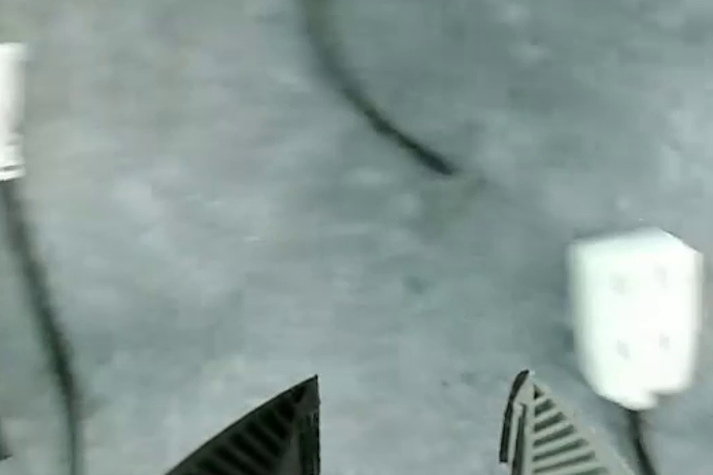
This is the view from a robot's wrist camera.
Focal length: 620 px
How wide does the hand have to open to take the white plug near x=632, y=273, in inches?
1.6 in or so.
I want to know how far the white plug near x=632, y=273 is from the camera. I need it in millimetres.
It's roughly 191 mm from the lens.
